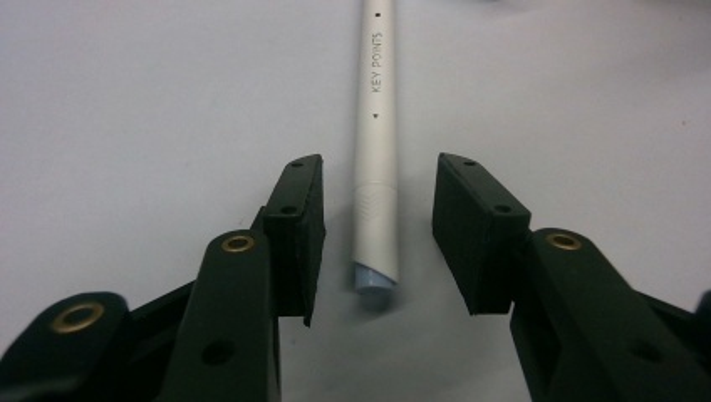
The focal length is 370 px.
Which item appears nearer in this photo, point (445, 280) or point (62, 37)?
point (445, 280)

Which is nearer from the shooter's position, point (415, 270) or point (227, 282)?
point (227, 282)

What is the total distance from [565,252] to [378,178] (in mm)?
54

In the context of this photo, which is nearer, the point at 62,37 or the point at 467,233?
the point at 467,233

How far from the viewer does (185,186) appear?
0.115 m

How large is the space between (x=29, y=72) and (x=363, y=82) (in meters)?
0.130

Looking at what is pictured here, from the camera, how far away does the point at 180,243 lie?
0.106 metres

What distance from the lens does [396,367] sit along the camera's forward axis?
91 mm

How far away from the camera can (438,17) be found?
0.151 m

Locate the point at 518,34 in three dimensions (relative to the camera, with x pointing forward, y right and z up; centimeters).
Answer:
(14.5, 6.6, 6.7)

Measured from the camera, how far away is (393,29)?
14.0 cm

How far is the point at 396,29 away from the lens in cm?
14.8

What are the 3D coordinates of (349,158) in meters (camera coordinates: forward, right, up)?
(0.120, -0.002, 0.014)

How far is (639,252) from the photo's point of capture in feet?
0.339

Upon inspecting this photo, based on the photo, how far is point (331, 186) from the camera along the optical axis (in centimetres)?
11.5

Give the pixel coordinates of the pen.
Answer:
(374, 168)

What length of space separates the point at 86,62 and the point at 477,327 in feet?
0.557

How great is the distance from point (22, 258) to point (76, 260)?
0.016m
